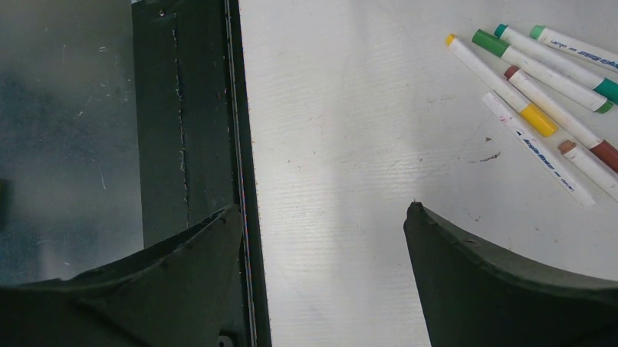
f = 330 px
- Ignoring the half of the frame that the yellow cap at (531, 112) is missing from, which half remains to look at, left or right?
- Right
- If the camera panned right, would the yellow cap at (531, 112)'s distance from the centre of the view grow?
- No
